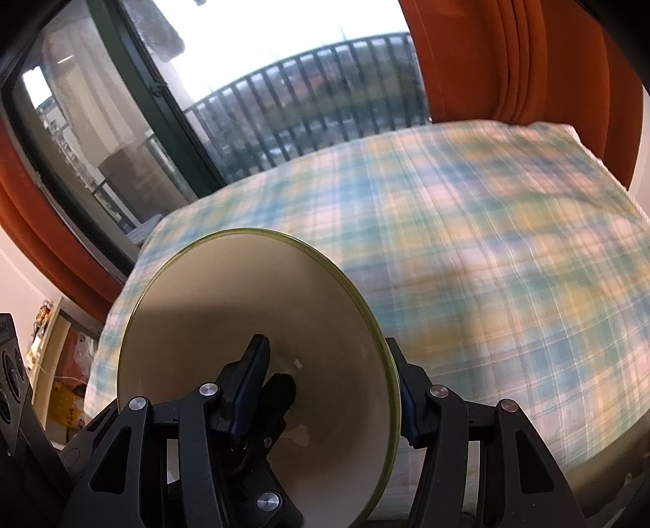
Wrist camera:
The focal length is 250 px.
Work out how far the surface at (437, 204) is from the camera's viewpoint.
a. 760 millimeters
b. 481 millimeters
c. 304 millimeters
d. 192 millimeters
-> c
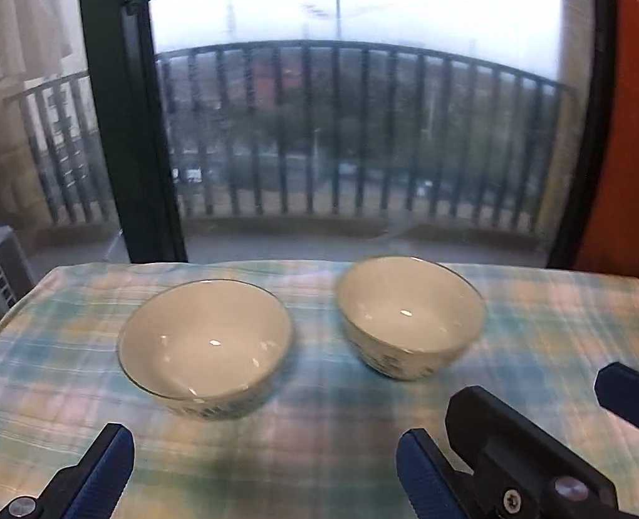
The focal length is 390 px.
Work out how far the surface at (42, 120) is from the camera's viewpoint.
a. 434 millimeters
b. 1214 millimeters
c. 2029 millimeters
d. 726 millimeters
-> d
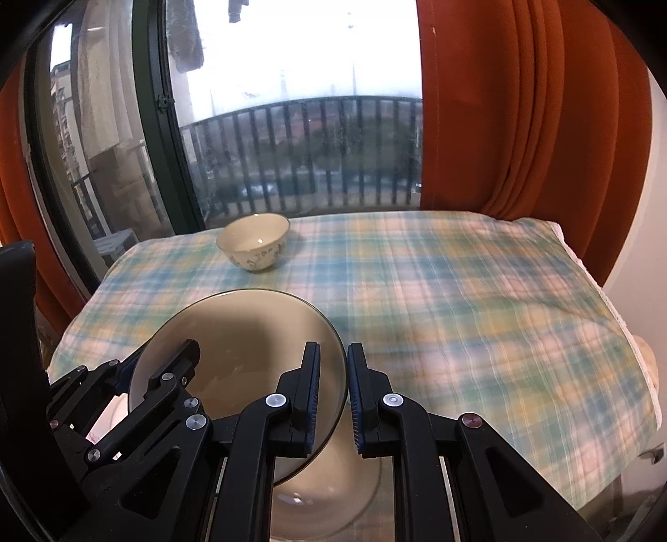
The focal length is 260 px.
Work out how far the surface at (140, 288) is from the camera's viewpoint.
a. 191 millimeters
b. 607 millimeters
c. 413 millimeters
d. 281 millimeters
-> c
